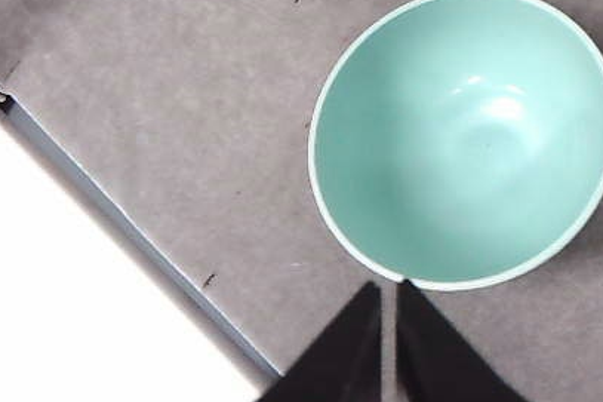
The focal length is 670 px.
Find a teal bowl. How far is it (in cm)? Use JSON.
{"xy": [462, 137], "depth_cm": 30.1}
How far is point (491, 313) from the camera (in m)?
0.28
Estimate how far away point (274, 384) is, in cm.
8.6
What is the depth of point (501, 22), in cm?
27.3
